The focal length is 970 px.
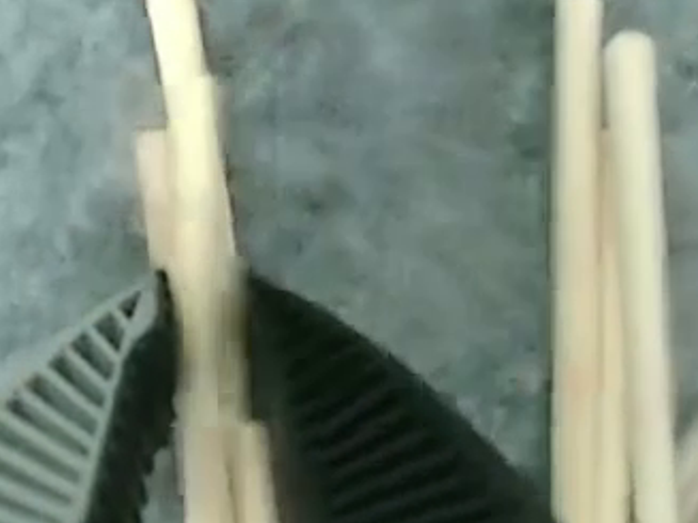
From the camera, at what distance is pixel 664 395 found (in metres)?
0.159

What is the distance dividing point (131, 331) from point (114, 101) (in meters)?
0.035

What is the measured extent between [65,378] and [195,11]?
53 mm

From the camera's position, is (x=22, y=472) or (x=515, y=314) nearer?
(x=22, y=472)

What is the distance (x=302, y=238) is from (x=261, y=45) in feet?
0.097

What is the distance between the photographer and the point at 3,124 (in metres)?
0.131

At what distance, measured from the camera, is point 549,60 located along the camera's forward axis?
0.146 meters

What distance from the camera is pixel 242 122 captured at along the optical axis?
0.138 metres

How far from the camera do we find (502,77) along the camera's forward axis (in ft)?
0.475

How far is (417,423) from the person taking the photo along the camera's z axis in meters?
0.107

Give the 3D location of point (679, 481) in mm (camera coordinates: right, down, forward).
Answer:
(53, 35, 167)

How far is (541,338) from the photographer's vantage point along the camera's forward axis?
160 millimetres

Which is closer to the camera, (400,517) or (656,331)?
(400,517)

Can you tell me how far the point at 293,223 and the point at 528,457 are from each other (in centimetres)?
5.7

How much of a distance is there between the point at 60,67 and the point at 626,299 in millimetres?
92

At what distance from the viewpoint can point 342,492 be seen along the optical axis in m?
0.097

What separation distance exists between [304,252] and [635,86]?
5.5 centimetres

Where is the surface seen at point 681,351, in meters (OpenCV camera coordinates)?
(0.054, 0.014, 0.167)

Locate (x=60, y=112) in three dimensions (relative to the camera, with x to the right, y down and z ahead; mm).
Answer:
(-40, -21, 132)

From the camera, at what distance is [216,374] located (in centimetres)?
13.8
